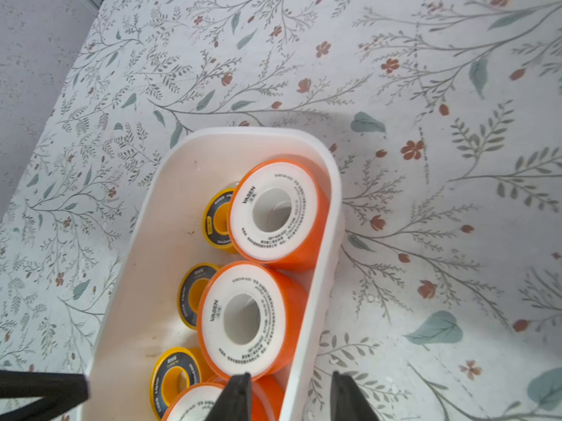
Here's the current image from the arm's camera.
I'm the arm. In my wrist camera, how far is the orange roll located at (277, 215) above or below where I'm pointing? Tell me briefly.

1.1 cm up in the wrist view.

Sideways distance, fingertips to the orange roll located at (277, 215)? Tell me briefly.

About 1.0 cm to the left.

Please estimate how far the orange roll located at (277, 215) lies ahead of the gripper tips along its pointing axis. Tell me briefly.

12.4 cm forward.

